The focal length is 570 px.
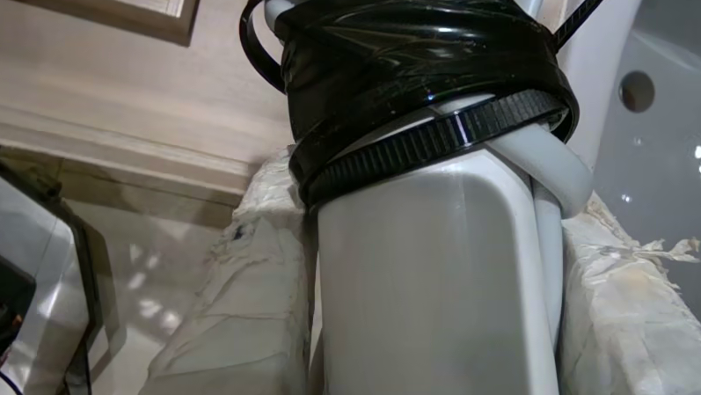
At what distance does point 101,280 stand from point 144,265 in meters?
0.080

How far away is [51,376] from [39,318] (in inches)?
4.37

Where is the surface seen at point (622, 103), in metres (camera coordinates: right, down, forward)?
(0.497, -0.173, 1.008)

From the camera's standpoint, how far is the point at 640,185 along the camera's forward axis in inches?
40.63

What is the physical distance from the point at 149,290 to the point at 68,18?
51.8 cm

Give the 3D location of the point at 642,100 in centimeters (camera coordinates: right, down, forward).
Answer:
(54.9, -18.2, 103.2)

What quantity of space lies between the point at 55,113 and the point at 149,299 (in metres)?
0.412

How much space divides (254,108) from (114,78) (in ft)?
0.687

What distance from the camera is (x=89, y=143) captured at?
83.2 centimetres

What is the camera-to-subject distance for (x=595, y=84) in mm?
610

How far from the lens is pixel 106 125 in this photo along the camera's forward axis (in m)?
0.862

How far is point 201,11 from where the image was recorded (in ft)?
2.919

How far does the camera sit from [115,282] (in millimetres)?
1096

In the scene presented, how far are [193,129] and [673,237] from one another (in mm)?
873

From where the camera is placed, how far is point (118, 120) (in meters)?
0.864

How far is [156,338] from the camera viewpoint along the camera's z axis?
108.1cm

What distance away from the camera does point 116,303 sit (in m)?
1.092

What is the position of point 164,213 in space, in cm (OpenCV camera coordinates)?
(-36.3, 3.1, 112.1)
